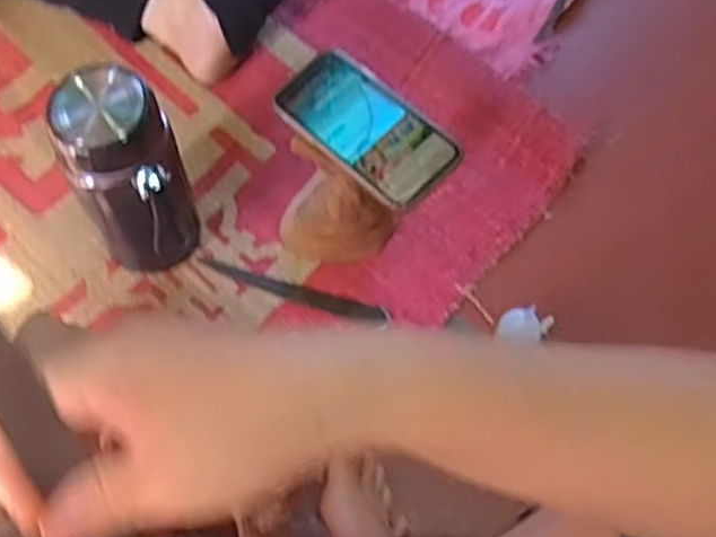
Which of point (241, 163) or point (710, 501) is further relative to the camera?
point (241, 163)

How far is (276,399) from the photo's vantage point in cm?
24.1

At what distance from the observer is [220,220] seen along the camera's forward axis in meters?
0.807

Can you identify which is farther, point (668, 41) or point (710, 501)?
point (668, 41)

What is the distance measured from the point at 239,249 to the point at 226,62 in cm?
20.8

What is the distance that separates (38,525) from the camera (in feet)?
0.847

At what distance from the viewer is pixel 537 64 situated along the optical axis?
0.896m

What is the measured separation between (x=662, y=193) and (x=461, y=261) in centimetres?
21.6

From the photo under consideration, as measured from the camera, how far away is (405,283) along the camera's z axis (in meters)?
0.780

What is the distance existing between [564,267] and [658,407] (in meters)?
0.520

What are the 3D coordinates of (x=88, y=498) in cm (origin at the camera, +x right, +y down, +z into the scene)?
(-8.8, 7.6, 25.6)

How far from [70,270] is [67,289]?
21 mm

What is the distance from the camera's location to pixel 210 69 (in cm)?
84.8

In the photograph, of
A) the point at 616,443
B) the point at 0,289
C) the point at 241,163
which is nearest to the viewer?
the point at 616,443

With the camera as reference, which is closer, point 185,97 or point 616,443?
point 616,443

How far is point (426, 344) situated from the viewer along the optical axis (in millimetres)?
259

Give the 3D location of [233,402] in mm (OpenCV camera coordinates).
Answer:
(-38, 40, 240)

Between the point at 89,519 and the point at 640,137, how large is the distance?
0.729m

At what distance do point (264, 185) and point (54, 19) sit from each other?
32.7 centimetres

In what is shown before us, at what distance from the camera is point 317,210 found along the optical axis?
2.489ft

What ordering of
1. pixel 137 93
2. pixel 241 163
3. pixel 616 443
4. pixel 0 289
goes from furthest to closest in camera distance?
pixel 241 163 > pixel 0 289 > pixel 137 93 > pixel 616 443

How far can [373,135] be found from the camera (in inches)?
24.96

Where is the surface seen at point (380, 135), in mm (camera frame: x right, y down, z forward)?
(16, -103, 633)
